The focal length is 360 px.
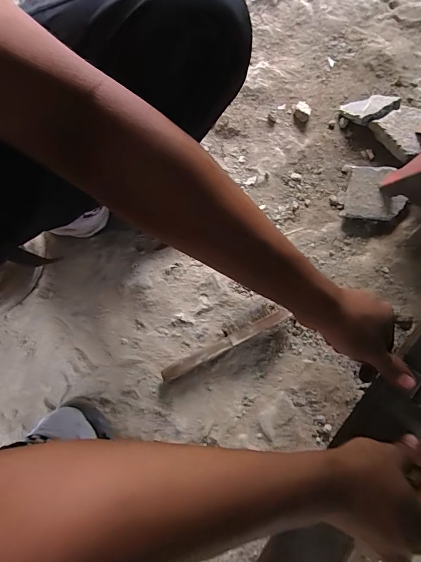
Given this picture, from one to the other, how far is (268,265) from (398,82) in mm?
646

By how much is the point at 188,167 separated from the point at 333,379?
49.4cm

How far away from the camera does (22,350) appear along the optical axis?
663 millimetres

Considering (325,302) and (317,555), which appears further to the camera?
(317,555)

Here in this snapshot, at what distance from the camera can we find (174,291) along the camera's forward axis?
66.0 centimetres

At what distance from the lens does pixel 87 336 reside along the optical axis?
25.92 inches

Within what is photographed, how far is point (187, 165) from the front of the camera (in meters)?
0.256

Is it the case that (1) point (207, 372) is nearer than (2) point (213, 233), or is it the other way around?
(2) point (213, 233)

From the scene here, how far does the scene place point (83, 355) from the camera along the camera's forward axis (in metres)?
0.655

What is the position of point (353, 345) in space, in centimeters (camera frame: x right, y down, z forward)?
(13.7, 5.8, 34.4)

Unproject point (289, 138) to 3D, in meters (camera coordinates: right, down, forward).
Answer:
(0.158, -0.285, 0.674)

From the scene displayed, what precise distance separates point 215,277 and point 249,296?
2.71 inches

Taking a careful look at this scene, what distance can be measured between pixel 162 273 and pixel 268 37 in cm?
54.1

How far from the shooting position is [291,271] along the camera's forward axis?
0.986 feet

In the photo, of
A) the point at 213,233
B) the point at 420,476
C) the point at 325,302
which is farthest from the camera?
the point at 420,476

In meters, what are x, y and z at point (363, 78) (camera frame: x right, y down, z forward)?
(0.319, -0.420, 0.681)

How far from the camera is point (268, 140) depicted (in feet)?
2.224

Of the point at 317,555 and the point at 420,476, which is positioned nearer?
the point at 420,476

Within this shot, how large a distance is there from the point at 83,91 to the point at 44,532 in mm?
267

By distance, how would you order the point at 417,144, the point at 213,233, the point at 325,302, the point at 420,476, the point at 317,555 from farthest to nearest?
the point at 417,144 → the point at 317,555 → the point at 420,476 → the point at 325,302 → the point at 213,233

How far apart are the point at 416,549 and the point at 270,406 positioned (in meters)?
0.328

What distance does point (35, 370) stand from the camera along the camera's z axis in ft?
2.162

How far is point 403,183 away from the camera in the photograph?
58.6cm
